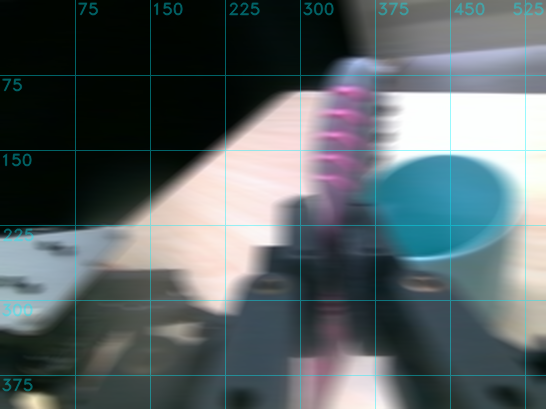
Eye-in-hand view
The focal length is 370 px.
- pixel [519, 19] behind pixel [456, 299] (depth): 117.0 centimeters
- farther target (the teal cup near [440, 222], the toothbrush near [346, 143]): the teal cup
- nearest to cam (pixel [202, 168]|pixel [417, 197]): pixel [417, 197]
